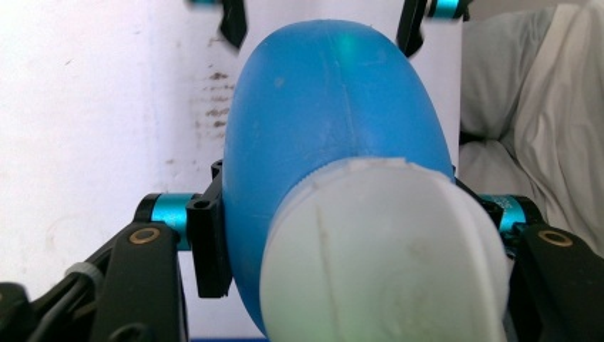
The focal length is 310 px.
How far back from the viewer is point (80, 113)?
29.5 cm

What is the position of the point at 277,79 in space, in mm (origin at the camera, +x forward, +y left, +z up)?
(92, 7, 27)

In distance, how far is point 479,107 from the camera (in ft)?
1.475

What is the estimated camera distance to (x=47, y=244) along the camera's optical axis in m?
0.305

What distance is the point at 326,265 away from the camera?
0.203 feet

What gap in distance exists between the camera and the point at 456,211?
0.064 meters

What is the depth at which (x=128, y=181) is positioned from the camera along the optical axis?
30.3 cm

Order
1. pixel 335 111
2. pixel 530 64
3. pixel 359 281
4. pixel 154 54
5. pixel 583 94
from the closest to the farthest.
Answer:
pixel 359 281, pixel 335 111, pixel 154 54, pixel 583 94, pixel 530 64

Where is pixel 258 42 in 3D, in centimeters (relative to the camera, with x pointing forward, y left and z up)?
(29.5, 4.2, 12.3)

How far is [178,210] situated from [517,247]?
0.097 m

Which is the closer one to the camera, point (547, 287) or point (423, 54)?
point (547, 287)

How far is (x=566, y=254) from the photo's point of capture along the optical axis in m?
0.075

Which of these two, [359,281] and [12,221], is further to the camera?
[12,221]

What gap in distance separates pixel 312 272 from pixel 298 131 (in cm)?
3.8

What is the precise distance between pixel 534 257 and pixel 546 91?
43.3cm

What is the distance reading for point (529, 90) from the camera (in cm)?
41.2

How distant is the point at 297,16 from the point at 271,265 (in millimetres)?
284

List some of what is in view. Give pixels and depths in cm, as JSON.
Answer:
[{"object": "cap", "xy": [385, 250], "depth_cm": 6.2}]
